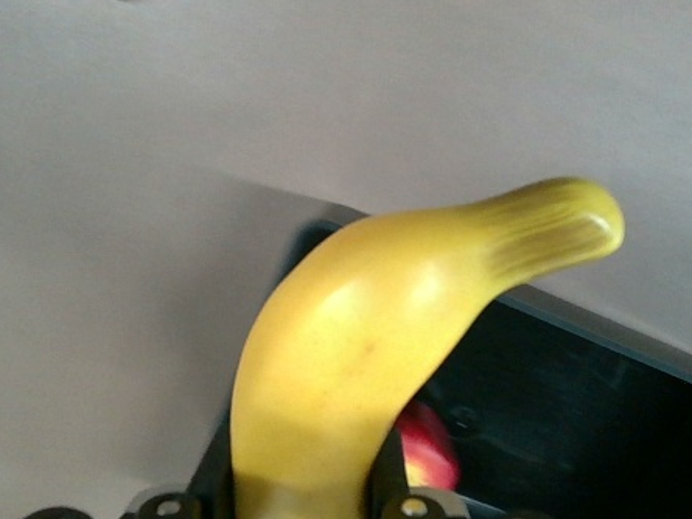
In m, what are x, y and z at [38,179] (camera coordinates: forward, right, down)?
(0.405, -0.209, -0.054)

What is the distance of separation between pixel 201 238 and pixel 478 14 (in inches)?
9.03

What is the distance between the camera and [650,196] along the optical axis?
391 millimetres

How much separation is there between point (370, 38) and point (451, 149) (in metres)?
0.086

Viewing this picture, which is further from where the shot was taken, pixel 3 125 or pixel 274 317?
pixel 3 125

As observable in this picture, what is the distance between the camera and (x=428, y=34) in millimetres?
369

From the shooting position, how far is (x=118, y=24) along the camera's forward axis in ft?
1.231

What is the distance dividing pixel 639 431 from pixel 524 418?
0.084 metres

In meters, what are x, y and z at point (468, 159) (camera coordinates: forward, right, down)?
(0.389, 0.079, -0.065)

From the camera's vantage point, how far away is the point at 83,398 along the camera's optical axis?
1.479ft

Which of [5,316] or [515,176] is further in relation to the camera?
[5,316]

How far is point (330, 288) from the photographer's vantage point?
0.120 meters

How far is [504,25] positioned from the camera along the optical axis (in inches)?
14.39

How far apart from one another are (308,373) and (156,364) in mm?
349

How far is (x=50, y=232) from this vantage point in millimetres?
415

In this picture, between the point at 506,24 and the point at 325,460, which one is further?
the point at 506,24

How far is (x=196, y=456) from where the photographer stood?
460mm

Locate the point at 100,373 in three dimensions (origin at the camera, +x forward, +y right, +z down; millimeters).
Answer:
(444, -182, 85)

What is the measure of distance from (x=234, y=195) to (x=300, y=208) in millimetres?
46

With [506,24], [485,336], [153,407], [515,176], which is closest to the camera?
[506,24]

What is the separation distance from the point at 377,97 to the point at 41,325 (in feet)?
0.950

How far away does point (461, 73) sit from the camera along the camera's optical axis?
1.229 ft

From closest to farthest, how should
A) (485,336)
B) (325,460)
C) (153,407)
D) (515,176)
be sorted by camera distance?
1. (325,460)
2. (515,176)
3. (485,336)
4. (153,407)
